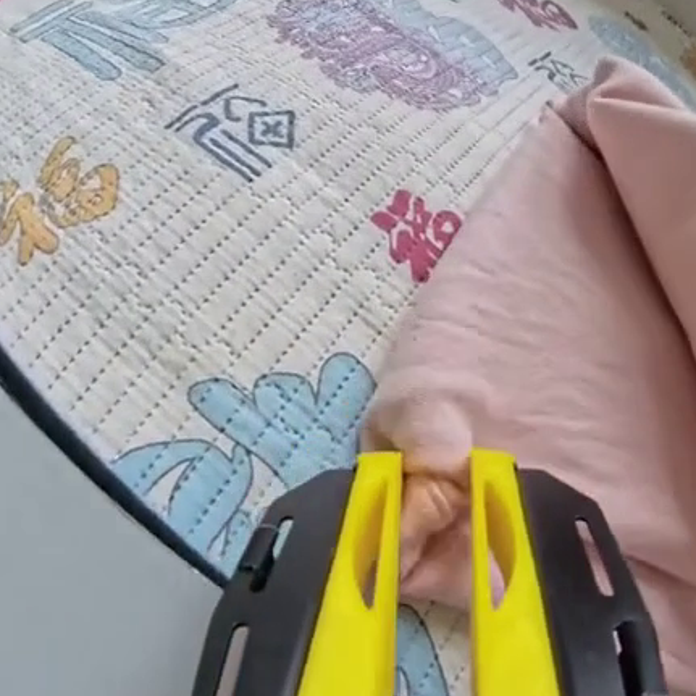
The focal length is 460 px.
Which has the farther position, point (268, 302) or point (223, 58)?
point (223, 58)

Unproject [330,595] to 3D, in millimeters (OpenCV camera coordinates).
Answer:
(-5, 44, 75)

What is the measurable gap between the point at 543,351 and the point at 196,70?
0.819ft

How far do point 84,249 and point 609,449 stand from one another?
242 millimetres

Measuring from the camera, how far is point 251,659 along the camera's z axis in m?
0.06

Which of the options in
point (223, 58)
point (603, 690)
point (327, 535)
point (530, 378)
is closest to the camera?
point (603, 690)

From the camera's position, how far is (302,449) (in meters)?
0.17

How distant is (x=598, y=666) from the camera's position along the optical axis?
0.171ft

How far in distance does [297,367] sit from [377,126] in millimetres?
156

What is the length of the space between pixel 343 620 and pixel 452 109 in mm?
302

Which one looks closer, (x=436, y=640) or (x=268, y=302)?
(x=436, y=640)

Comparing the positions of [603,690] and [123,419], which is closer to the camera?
[603,690]

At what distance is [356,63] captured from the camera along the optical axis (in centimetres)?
27.8

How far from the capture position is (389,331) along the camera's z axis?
19.4 cm

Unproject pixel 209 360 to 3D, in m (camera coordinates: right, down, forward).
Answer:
(-0.053, 0.004, 0.170)

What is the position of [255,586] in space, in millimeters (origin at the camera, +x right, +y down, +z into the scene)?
(-19, 45, 80)

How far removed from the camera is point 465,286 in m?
0.20

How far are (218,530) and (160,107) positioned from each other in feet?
0.70

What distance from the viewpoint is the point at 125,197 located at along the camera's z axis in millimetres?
191

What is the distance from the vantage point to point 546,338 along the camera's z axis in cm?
19.6

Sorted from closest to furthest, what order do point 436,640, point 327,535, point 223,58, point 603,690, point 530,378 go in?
point 603,690, point 327,535, point 436,640, point 530,378, point 223,58

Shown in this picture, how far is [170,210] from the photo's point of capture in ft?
0.64

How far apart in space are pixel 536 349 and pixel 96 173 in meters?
0.22
